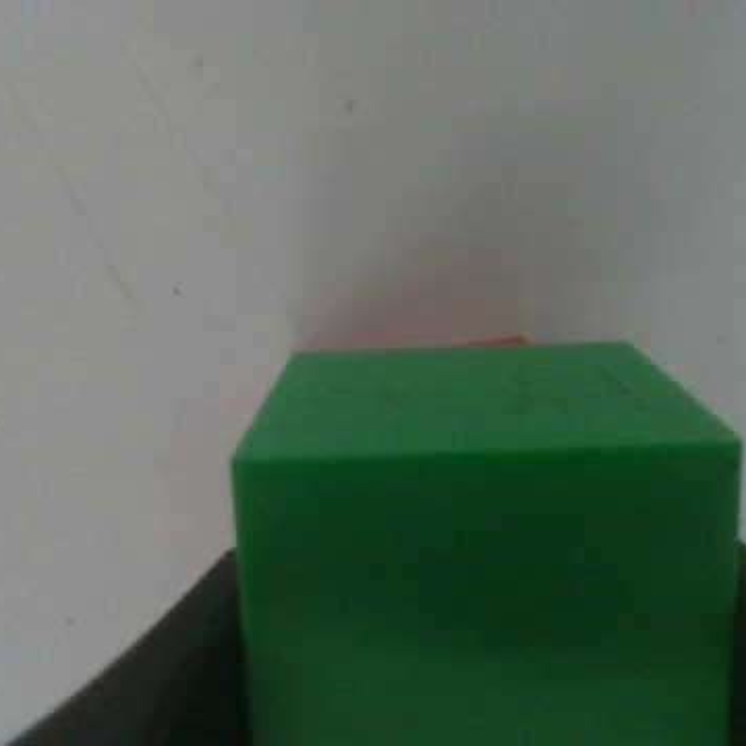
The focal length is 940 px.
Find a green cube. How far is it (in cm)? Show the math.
Pixel: (485, 490)
Edge pixels: (239, 544), (736, 544)
Apparent size = 736 − 239 = 497 px
True size ≈ 5.5 cm
Distance = focal length × true size / apparent size = 940 × 5.5 / 497 = 10.4 cm
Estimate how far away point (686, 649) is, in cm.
10.4
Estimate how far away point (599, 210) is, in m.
0.190
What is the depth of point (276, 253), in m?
0.187
